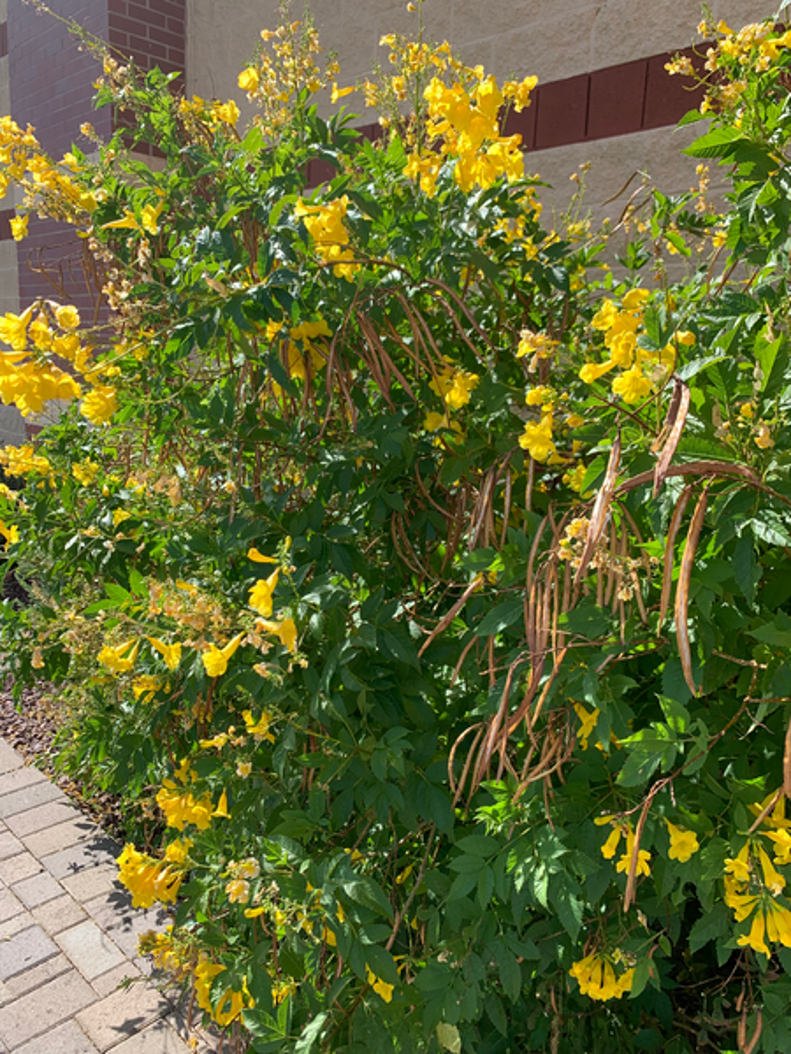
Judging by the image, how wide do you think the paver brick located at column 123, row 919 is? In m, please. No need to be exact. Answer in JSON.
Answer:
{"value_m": 0.1}
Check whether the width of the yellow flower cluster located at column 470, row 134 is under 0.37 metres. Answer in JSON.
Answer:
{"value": true}
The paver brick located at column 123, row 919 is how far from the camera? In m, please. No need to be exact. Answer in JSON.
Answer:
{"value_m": 2.2}
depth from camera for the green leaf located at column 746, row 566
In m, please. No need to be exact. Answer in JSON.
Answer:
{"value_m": 1.0}
